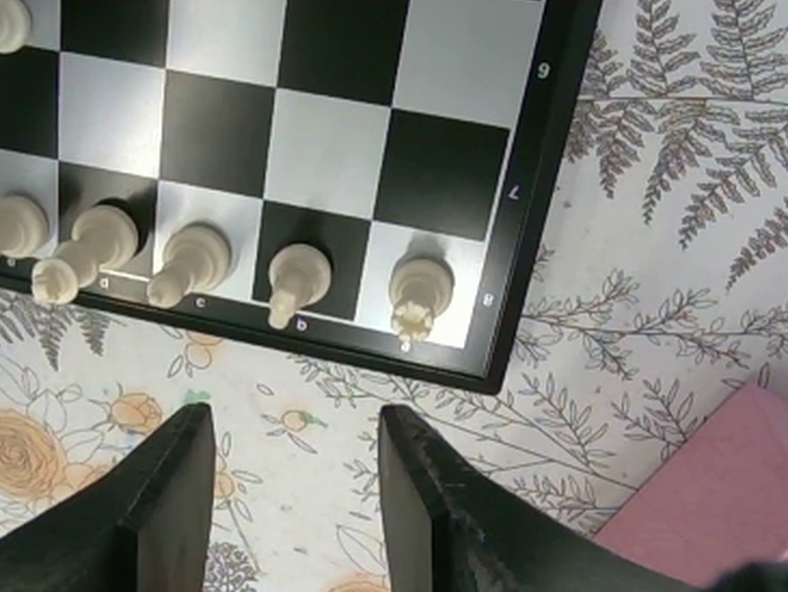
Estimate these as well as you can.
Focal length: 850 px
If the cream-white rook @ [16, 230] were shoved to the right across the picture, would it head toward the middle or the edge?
The middle
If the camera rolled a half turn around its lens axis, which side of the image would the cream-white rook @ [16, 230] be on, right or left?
Right
